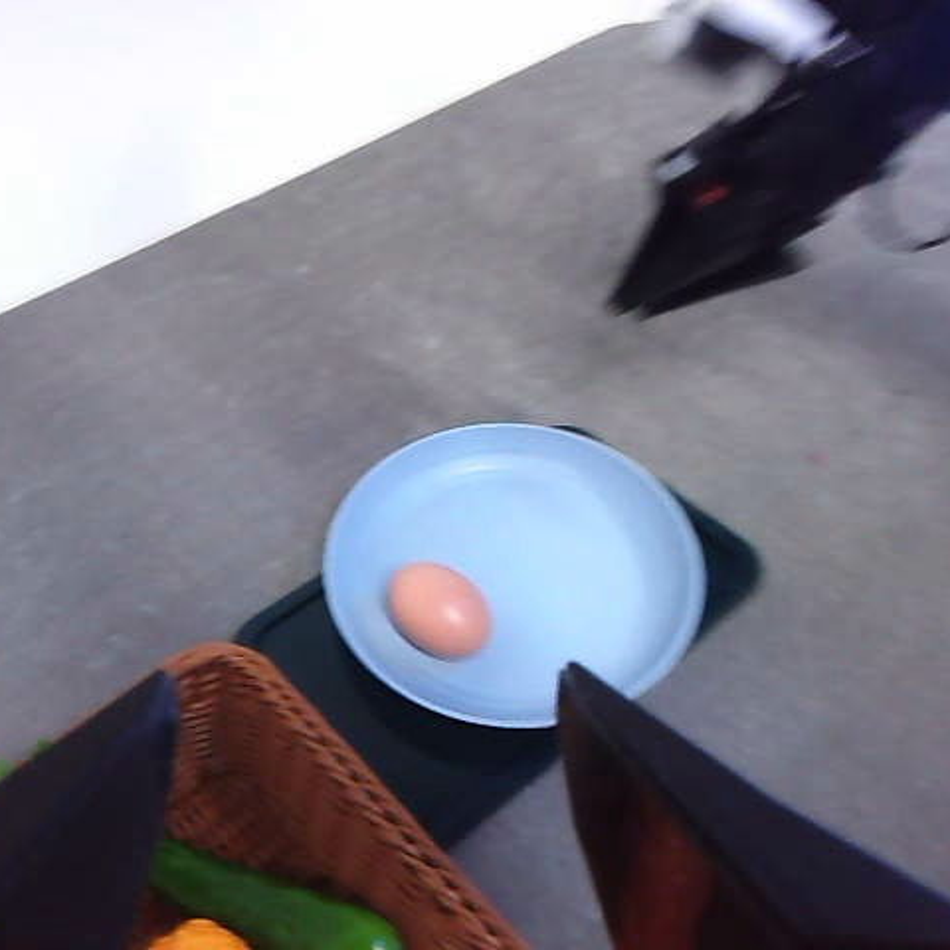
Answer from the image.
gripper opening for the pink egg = 0.061 meters.
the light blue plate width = 0.205 meters.
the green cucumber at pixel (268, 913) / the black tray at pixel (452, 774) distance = 0.114 meters.
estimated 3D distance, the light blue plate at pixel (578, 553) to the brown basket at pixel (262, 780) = 0.221 meters.
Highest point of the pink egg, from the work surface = 0.031 meters.
